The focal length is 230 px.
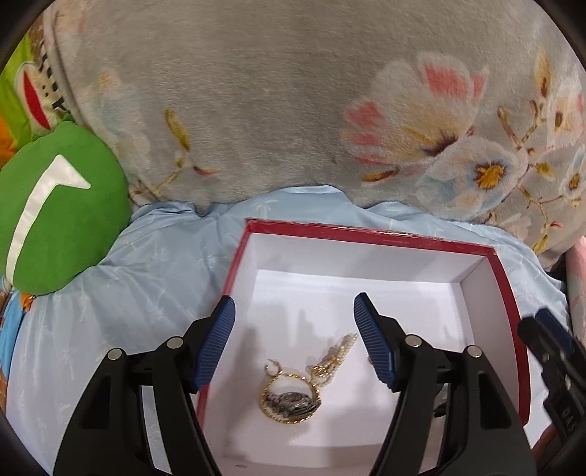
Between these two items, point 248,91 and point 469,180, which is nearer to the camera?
point 248,91

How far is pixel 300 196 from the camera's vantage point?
0.329 meters

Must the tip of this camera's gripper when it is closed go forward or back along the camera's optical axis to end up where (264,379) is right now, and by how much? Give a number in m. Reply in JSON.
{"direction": "forward", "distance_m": 0.070}

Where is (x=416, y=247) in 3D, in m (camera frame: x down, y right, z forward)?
(0.011, 0.142, 0.232)

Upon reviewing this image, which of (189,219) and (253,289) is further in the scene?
(189,219)

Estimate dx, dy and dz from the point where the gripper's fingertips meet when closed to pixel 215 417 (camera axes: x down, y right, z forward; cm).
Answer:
(11.3, -6.3, 0.4)

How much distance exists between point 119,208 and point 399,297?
48.6cm

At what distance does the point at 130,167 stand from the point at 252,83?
0.274 m

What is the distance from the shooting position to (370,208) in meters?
0.358

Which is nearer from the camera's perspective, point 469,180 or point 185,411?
point 185,411

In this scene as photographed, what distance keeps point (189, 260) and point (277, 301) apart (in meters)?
0.130

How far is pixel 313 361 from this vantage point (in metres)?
0.217

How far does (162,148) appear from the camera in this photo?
10.97 inches

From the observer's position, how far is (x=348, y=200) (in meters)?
0.337

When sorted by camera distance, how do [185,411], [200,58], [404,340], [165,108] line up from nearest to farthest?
[185,411], [404,340], [200,58], [165,108]

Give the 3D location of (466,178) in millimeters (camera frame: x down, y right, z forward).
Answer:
(-93, 275, 271)

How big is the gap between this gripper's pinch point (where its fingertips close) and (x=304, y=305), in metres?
0.140

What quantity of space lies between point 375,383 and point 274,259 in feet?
0.622

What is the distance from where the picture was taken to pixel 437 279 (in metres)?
0.277

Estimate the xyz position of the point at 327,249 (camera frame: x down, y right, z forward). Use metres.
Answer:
(0.013, 0.038, 0.247)

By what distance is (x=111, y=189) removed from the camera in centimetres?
30.2

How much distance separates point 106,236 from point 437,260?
0.526 meters

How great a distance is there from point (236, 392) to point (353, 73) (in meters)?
0.352

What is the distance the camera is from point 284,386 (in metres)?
0.197

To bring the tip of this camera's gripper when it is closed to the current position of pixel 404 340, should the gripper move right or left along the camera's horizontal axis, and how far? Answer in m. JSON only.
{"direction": "right", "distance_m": 0.043}

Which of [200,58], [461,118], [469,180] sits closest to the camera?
[200,58]

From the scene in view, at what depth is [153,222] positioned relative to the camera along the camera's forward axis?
340 mm
